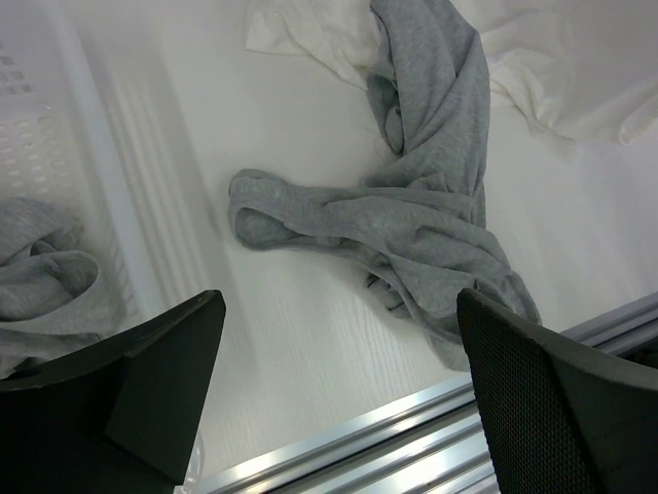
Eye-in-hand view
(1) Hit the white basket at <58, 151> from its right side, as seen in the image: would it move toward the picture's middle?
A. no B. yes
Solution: A. no
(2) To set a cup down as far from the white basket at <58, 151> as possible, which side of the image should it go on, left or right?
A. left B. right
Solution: B. right
